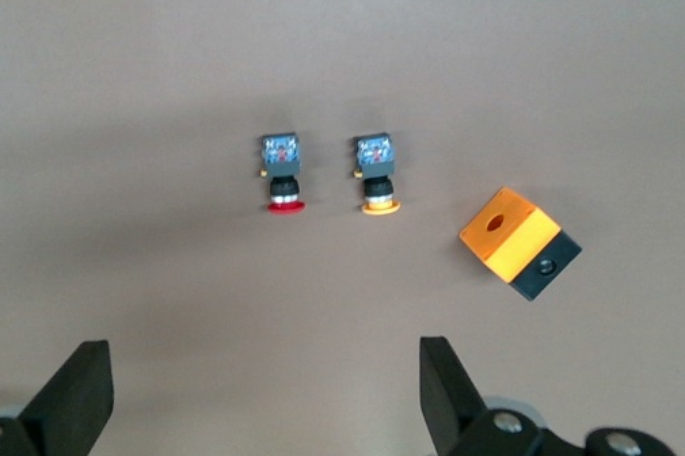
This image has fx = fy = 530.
The gripper's remaining advance to be level with the red-capped button at 284,179 is 35.3 cm.
To touch the yellow-capped button at 376,175, the robot must shift its gripper 8.8 cm right, 0.1 cm up and 35.1 cm forward.
The fingertips would come level with the orange cube at 514,240 after a forward move of 31.6 cm.
To line up with the orange cube at 514,240, the gripper must shift right.
